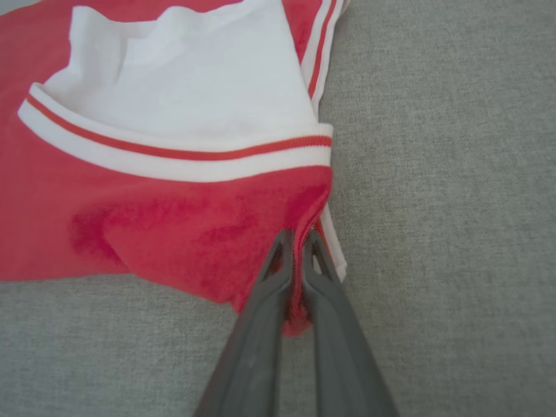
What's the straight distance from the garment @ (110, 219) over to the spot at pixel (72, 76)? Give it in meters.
about 0.084 meters
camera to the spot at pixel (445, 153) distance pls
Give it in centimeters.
about 10.8 centimeters
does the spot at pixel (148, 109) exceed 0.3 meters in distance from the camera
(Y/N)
N
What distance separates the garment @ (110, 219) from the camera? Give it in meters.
about 0.117 meters
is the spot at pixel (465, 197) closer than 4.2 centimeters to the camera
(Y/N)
N
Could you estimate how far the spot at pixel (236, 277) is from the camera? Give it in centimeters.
about 10.1 centimeters
